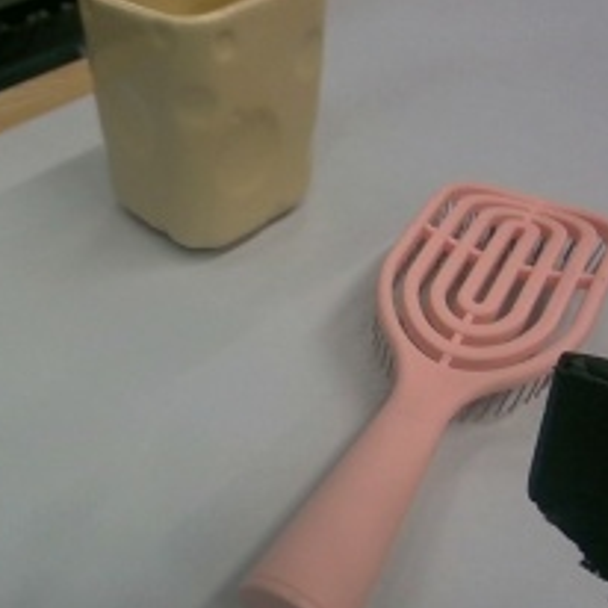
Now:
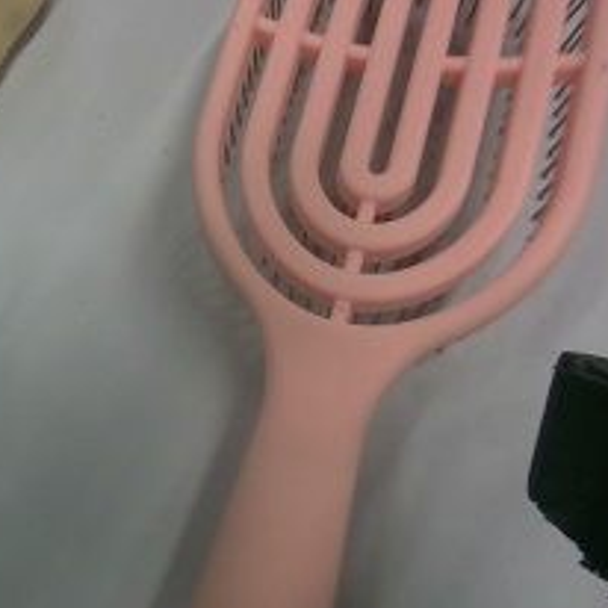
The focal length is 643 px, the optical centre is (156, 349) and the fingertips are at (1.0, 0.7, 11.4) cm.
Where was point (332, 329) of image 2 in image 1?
[438, 367]
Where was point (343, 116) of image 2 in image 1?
[462, 280]
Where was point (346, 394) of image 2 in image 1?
[441, 398]
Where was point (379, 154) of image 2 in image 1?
[479, 295]
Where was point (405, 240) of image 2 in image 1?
[487, 334]
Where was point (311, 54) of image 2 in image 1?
[450, 247]
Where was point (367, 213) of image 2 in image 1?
[468, 318]
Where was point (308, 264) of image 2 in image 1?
[431, 334]
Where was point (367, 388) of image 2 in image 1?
[453, 398]
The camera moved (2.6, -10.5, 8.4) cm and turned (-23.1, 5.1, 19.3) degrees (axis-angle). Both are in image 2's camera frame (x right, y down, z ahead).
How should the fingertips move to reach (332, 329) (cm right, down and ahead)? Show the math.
In image 1: (438, 367)
Lens distortion: small
Corrected for the turn = (438, 367) rotated by (23.1, -5.1, -19.3) degrees = (341, 10)
Parallax in y = 10 - 329 = -319 px
Pixels from centre = 10 - 349 = -339 px
Depth = (focal length * move down - pixels from centre * move ahead) / parallax = (643 * (-10.5) - (-339) * 8.4) / (-319) = (-6751.5 - (-2847.6)) / (-319) = -3903.9 / (-319) = 12.2 cm
Right of the camera = (x - centre x) * depth / focal length = (332 - 156) * 12.2 / 643 = 3.3 cm
Down from the camera = (y - centre y) * depth / focal length = (329 - 349) * 12.2 / 643 = -0.4 cm
From the fingertips = (right, down, depth) - fingertips = (3.3, -0.4, 12.2) - (1.0, 0.7, 11.4) = (2.3, -1.1, 0.8) cm
Between the fingers? maybe
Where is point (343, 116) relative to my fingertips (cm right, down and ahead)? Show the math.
In image 1: (462, 280)
Lens distortion: small
Corrected for the turn = (462, 280) rotated by (23.1, -5.1, -19.3) degrees = (348, -105)
Parallax in y = -105 - 116 = -221 px
Pixels from centre = -105 - 349 = -454 px
Depth = (focal length * move down - pixels from centre * move ahead) / parallax = (643 * (-10.5) - (-454) * 8.4) / (-221) = (-6751.5 - (-3813.6)) / (-221) = -2937.9 / (-221) = 13.3 cm
Right of the camera = (x - centre x) * depth / focal length = (343 - 156) * 13.3 / 643 = 3.9 cm
Down from the camera = (y - centre y) * depth / focal length = (116 - 349) * 13.3 / 643 = -4.8 cm
From the fingertips = (right, down, depth) - fingertips = (3.9, -4.8, 13.3) - (1.0, 0.7, 11.4) = (2.9, -5.5, 1.9) cm
Between the fingers? no
